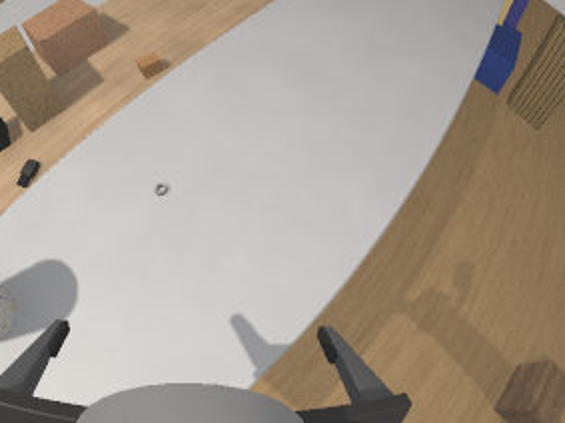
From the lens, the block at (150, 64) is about 32.3 cm away.
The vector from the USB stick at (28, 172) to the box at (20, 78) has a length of 9.5 cm.
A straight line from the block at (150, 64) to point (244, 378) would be 31.4 cm long.
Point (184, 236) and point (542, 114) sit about 213.5 cm from each other.
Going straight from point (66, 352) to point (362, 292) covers 109.1 cm.
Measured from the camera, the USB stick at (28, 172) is 26.4 cm away.
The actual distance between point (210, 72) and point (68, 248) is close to 23.2 cm.
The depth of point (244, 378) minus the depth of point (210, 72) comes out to -12.1 cm.
